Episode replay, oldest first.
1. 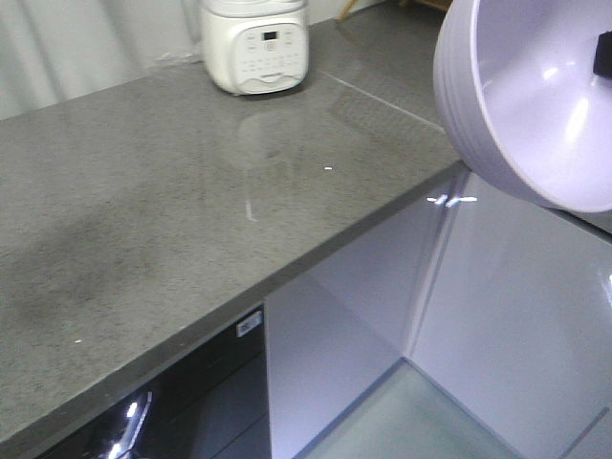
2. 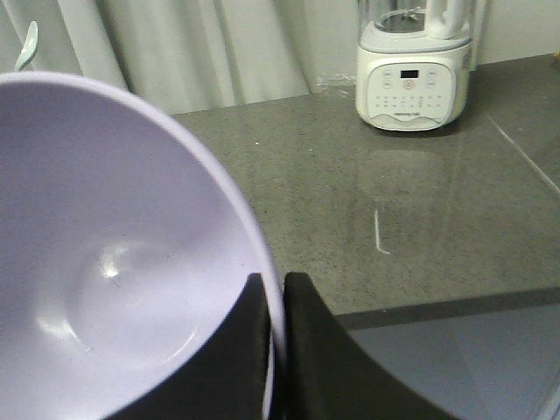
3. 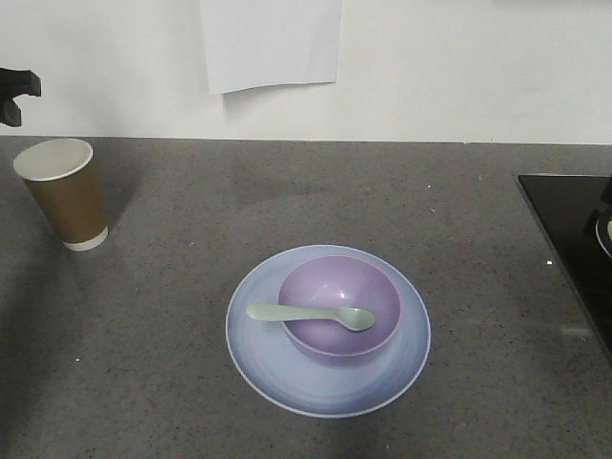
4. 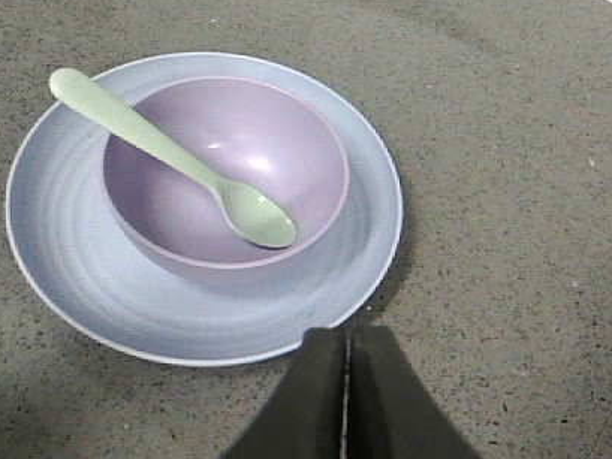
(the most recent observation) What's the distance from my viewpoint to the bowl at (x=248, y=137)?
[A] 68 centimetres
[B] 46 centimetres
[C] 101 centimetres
[B] 46 centimetres
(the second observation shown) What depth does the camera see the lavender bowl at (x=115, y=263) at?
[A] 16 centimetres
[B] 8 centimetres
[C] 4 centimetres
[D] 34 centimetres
[A] 16 centimetres
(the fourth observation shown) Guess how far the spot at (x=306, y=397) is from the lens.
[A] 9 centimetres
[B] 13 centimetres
[A] 9 centimetres
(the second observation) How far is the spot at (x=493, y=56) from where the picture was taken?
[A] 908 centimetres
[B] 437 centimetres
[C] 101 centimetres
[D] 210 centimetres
[C] 101 centimetres
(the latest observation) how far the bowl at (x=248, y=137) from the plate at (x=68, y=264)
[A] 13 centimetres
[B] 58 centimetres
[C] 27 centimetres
[A] 13 centimetres
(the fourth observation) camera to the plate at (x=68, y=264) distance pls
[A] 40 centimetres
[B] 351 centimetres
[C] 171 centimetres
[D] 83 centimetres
[A] 40 centimetres
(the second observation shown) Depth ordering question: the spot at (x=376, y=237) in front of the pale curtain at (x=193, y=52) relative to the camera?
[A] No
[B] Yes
[B] Yes
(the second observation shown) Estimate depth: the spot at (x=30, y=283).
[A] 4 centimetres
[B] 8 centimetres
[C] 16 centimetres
[C] 16 centimetres
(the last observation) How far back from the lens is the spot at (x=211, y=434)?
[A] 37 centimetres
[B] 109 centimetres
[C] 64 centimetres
[A] 37 centimetres
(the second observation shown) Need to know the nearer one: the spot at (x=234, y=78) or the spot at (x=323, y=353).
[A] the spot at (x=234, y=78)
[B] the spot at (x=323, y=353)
[B] the spot at (x=323, y=353)
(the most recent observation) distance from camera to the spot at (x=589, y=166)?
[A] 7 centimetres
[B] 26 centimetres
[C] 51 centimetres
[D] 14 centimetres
[C] 51 centimetres
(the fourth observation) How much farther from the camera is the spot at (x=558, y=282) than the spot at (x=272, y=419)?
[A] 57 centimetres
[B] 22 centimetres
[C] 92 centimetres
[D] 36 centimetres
[D] 36 centimetres
